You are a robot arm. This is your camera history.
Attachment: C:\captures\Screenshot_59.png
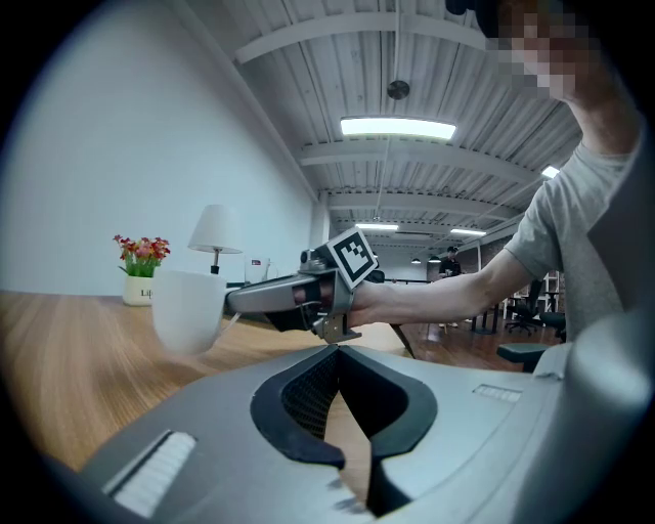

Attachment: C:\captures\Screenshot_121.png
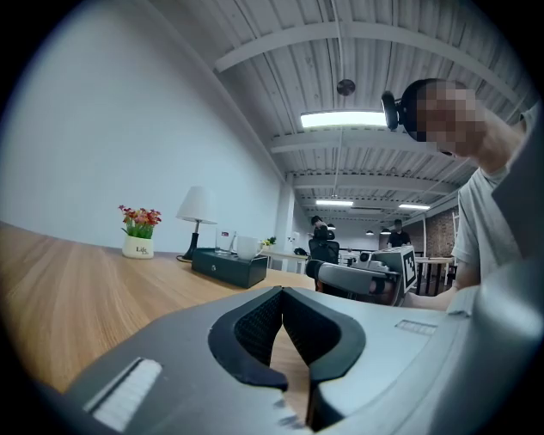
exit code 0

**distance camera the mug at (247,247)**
About 43.7 cm

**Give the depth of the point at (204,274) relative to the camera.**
About 39.3 cm

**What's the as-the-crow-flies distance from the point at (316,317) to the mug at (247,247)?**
About 39.4 cm

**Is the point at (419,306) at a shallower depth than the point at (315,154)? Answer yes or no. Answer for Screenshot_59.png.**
Yes

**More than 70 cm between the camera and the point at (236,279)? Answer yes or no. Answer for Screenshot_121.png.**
No

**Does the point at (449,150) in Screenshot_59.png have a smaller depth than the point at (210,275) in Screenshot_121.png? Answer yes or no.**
No

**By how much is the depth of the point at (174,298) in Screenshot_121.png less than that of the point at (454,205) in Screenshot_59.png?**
223.4 cm

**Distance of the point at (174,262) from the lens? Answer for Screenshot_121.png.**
About 43.9 cm

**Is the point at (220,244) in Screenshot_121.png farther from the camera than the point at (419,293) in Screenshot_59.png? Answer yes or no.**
Yes

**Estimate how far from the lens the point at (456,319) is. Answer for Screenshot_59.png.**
About 21.9 cm

